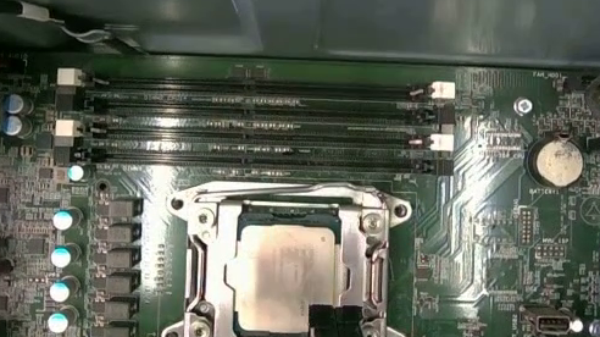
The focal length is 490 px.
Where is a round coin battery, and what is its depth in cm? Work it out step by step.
Pixel: (553, 164)
Edges: (525, 161), (583, 161)
Apparent size = 583 - 525 = 58 px
Actual size ~ 2.4 cm
Distance from the camera = focal length * actual size / apparent size = 490 * 2.4 / 58 = 20.3 cm
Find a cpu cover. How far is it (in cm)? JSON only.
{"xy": [376, 252], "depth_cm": 19.9}
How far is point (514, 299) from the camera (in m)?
0.206
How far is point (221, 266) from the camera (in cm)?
19.7
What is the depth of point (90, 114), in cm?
19.6
